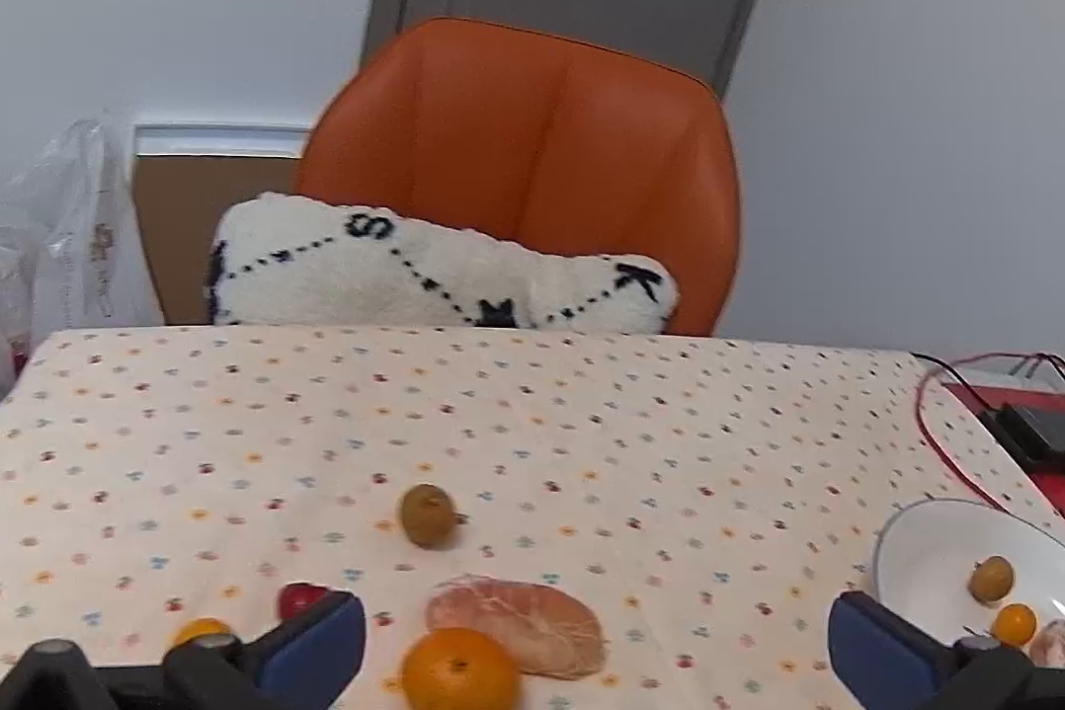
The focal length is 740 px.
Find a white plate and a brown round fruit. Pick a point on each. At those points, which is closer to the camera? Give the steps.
White plate: pixel (931, 547), depth ≈ 38.0 cm
Brown round fruit: pixel (431, 520), depth ≈ 31.5 cm
Comparison: 31.5 < 38.0
Closer: brown round fruit
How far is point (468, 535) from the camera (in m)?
0.336
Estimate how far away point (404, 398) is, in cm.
40.6
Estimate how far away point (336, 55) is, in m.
1.345
